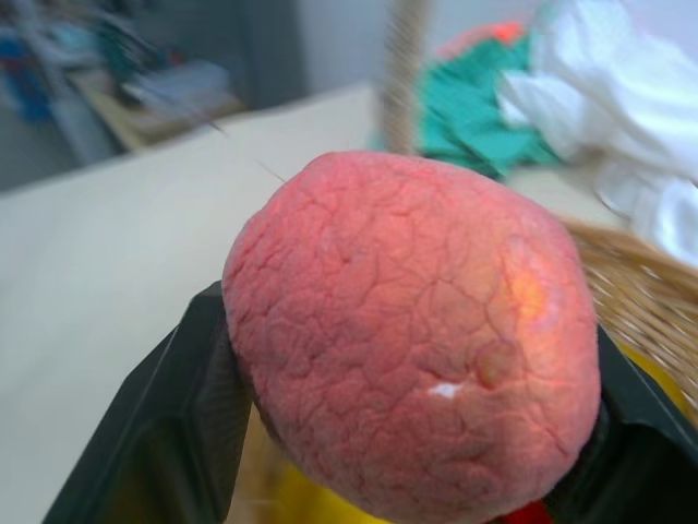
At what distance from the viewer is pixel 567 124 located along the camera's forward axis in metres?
0.432

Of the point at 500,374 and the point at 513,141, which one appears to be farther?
the point at 513,141

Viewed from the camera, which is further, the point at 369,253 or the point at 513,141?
the point at 513,141

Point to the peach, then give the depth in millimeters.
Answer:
[420,340], 55 millimeters

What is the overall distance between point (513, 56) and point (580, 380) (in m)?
0.584

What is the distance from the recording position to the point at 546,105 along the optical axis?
17.24 inches

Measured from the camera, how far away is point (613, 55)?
440 mm

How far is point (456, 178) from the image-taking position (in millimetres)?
67

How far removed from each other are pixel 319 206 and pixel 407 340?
24 millimetres

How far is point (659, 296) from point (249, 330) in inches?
8.55

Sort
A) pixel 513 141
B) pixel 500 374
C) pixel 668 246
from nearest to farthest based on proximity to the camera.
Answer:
pixel 500 374 < pixel 668 246 < pixel 513 141

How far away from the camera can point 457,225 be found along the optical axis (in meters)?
0.060

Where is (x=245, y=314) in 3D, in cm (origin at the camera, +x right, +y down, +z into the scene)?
(-1.5, 0.8, 6.5)

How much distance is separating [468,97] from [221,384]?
1.881 ft

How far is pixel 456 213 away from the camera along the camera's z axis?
0.061 m

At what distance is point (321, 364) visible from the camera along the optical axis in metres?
0.059

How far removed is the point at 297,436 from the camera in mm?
63

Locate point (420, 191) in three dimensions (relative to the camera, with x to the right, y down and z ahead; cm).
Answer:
(1.1, -1.0, 6.4)
